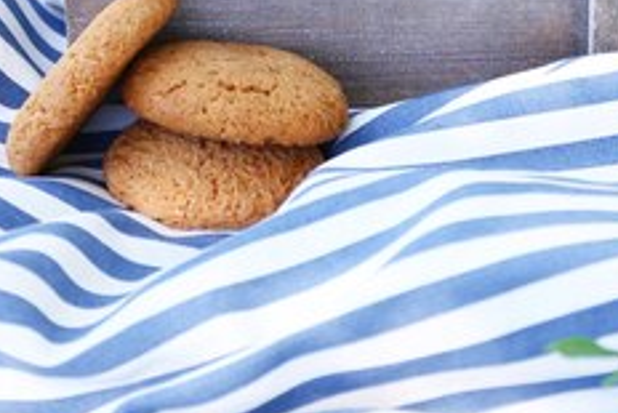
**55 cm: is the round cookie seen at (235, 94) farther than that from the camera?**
yes

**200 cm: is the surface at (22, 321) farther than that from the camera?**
no

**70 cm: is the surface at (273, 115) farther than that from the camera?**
yes

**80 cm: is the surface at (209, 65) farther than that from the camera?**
yes

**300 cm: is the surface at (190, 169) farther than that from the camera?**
no

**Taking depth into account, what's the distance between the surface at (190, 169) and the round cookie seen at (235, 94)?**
3.2 cm

